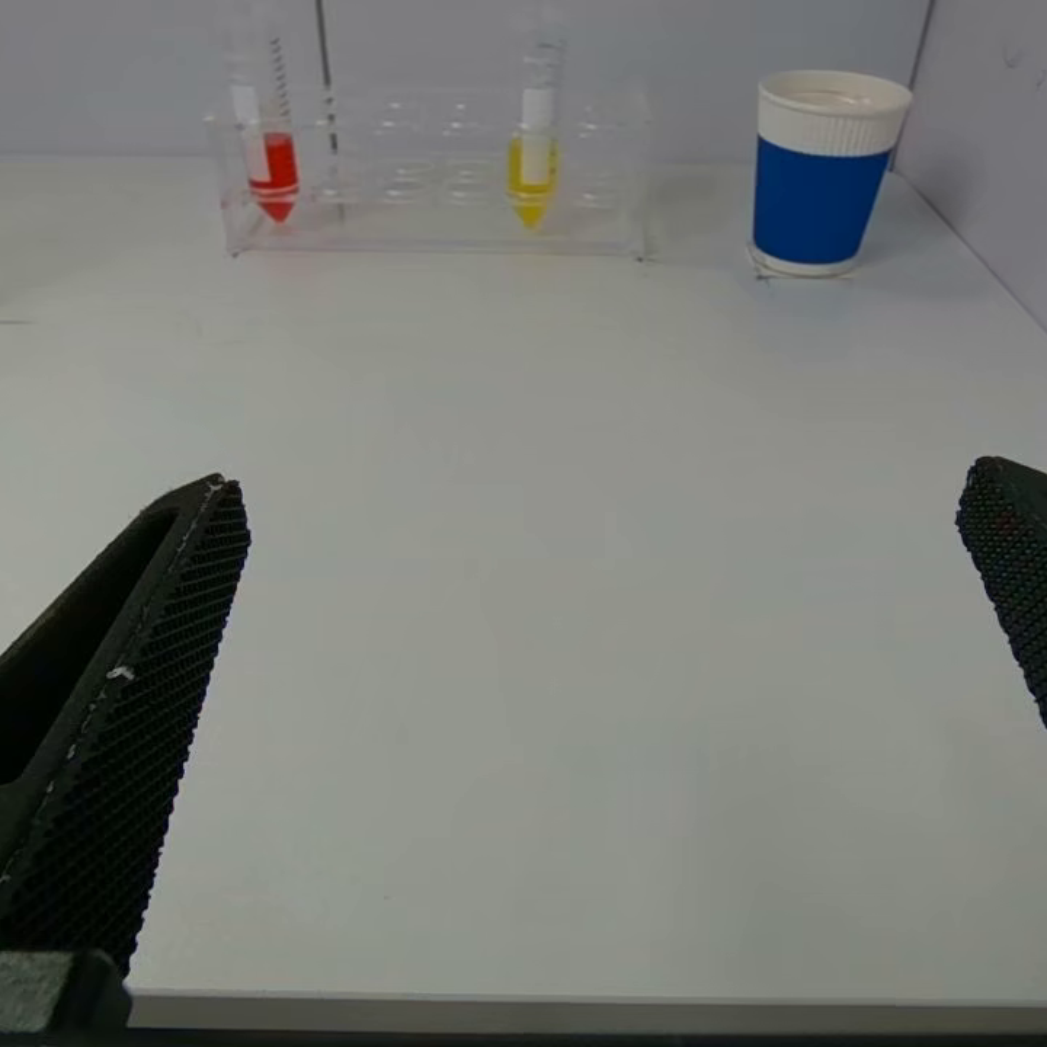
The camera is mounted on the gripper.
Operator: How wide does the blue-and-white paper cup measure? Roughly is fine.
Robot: 6 centimeters.
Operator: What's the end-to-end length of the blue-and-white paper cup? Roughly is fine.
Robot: 11 centimeters.
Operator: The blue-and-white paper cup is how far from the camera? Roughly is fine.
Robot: 46 centimeters.
